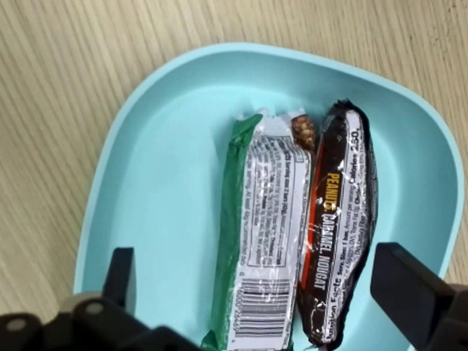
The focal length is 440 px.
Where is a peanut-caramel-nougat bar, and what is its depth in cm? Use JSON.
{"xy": [335, 235], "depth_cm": 20.9}
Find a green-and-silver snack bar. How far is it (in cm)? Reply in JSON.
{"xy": [269, 242], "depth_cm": 20.7}
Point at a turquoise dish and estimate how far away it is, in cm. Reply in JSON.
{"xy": [168, 180], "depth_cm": 22.1}
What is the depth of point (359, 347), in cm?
25.6
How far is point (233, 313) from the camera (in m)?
0.214
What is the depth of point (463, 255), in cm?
26.3
